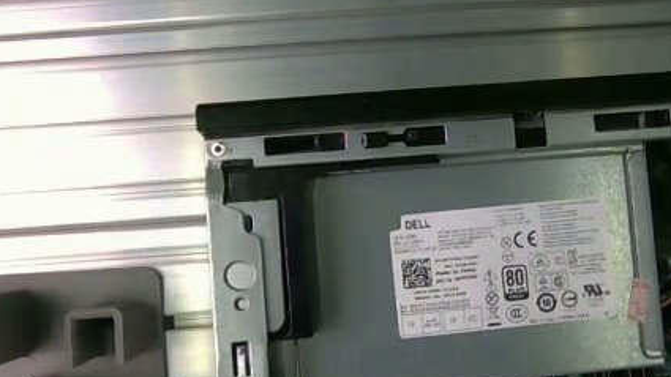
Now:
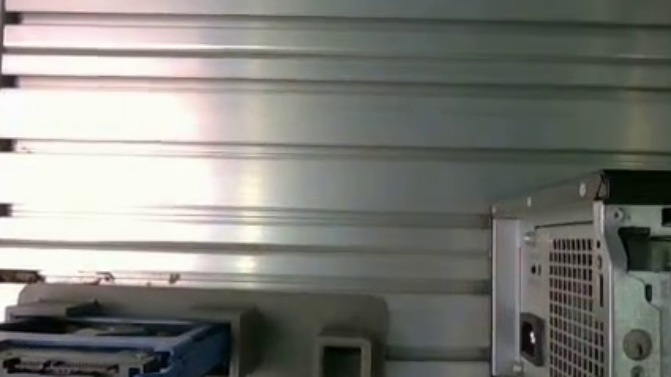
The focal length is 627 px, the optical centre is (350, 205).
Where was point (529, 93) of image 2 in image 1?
[290, 52]
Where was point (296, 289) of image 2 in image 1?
[70, 268]
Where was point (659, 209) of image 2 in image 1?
[260, 139]
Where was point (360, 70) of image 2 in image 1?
[118, 43]
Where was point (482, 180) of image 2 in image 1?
hidden
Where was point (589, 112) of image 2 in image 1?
[351, 65]
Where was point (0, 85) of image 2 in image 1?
out of view
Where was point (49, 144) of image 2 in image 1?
out of view
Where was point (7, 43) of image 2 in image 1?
out of view
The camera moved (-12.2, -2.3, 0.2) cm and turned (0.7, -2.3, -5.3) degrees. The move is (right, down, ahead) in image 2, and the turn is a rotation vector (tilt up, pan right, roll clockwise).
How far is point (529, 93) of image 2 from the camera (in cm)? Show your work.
In image 1: (290, 52)
Lens distortion: small
Corrected for the turn = (290, 52) rotated by (-0.7, 2.3, 5.3) degrees = (329, 57)
Disparity in x = 329 - 529 = -200 px
Pixels from centre = 329 - 350 = -21 px
Depth = (focal length * move right - pixels from centre * move ahead) / disparity = (627 * (-12.2) - (-21) * 0.2) / (-200) = (-7649.4 - (-4.2)) / (-200) = -7645.2 / (-200) = 38.2 cm
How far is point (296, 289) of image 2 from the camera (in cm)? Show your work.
In image 1: (70, 268)
Lens distortion: small
Corrected for the turn = (70, 268) rotated by (-0.7, 2.3, 5.3) degrees = (95, 250)
Disparity in x = 95 - 296 = -201 px
Pixels from centre = 95 - 350 = -255 px
Depth = (focal length * move right - pixels from centre * move ahead) / disparity = (627 * (-12.2) - (-255) * 0.2) / (-201) = (-7649.4 - (-51)) / (-201) = -7598.4 / (-201) = 37.8 cm
